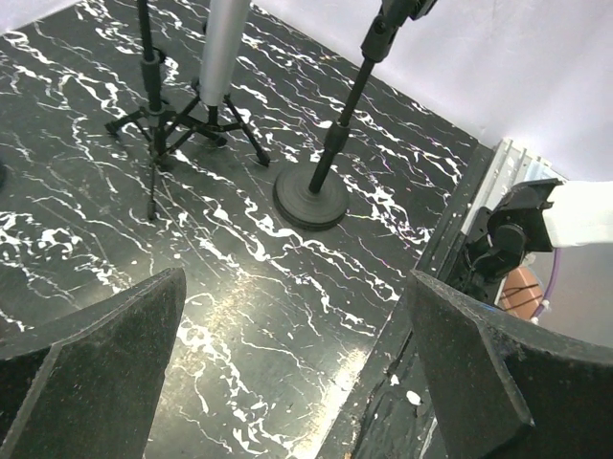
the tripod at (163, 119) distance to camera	0.435 m
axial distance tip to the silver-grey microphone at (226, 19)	0.276 m
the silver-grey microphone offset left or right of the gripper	left by 0.064 m
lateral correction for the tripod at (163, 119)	left by 0.158 m
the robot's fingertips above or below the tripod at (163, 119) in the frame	below
